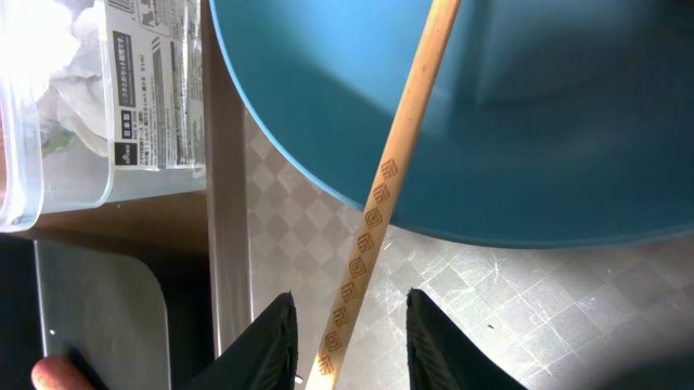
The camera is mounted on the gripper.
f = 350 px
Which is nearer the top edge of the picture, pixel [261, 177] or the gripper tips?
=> Pixel [261, 177] is closer to the top edge than the gripper tips.
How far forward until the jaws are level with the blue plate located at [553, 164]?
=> About 30 mm, forward only.
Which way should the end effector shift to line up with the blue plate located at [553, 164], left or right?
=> Looks like right.
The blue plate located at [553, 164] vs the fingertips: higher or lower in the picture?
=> In the picture, the blue plate located at [553, 164] appears higher than the fingertips.
